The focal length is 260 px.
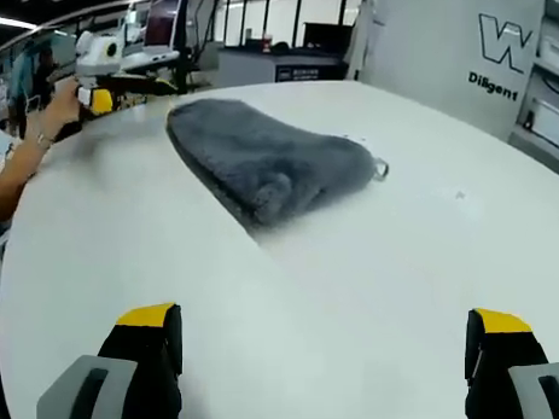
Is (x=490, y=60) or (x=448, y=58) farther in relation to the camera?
(x=448, y=58)

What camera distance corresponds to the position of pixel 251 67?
2.21 m

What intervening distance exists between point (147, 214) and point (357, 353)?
0.24m

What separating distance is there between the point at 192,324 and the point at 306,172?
175 mm

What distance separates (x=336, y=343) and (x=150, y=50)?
2.850ft

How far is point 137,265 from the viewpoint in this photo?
0.20m

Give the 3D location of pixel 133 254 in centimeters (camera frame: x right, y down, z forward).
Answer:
(-14.0, 4.3, 21.3)

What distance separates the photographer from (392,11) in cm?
182.9

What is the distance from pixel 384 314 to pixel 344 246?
78mm

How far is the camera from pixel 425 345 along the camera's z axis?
14.9cm

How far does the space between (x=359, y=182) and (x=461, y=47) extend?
2.50 meters

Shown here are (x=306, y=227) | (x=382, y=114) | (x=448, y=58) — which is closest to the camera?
(x=306, y=227)

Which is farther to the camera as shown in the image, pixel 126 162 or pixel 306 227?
pixel 126 162

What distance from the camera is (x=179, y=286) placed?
19.2 cm

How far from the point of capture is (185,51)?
64.6cm

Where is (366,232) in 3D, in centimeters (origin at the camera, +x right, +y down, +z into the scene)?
(8.8, 2.4, 25.1)

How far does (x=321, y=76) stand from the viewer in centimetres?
229.6

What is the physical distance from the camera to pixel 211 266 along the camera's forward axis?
0.21 meters

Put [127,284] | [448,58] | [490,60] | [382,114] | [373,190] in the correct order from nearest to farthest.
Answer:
[127,284]
[373,190]
[382,114]
[490,60]
[448,58]

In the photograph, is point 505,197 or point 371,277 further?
point 505,197

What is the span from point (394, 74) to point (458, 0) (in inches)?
43.67

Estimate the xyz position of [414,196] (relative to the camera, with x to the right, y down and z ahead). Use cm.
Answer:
(17.9, -1.6, 30.7)

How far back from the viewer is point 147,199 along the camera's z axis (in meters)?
0.28
